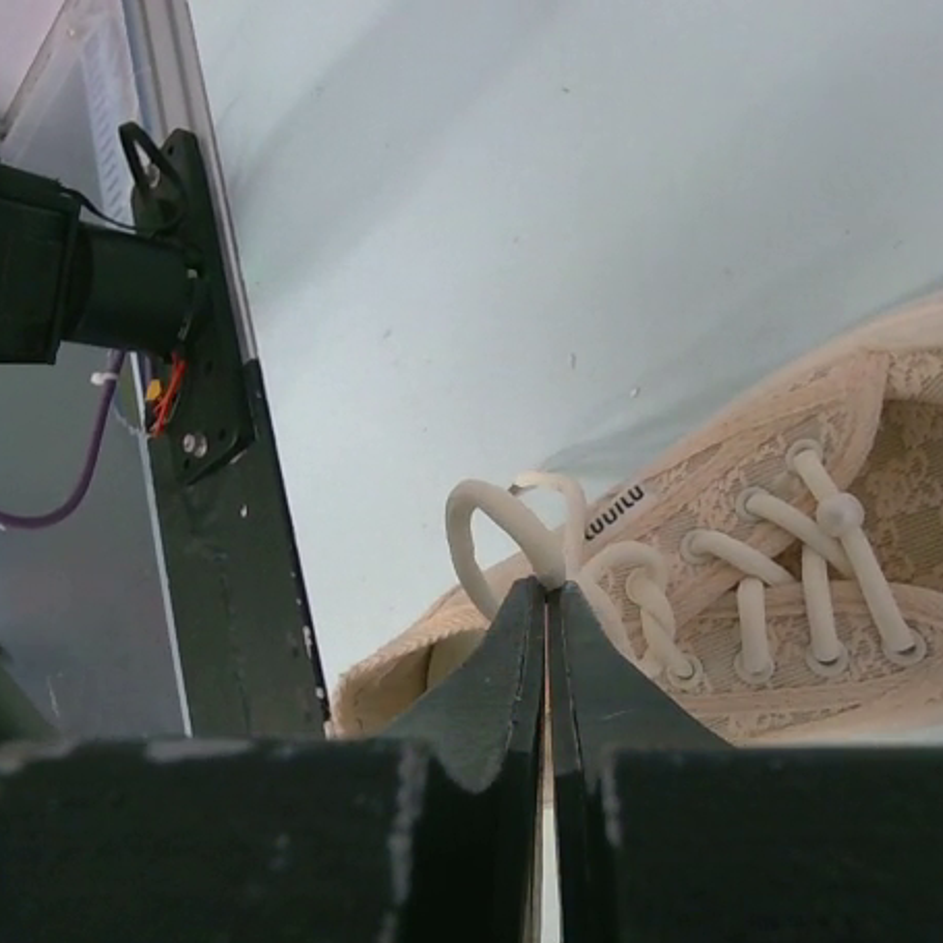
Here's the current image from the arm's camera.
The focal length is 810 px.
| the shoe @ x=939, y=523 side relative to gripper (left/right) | Right |
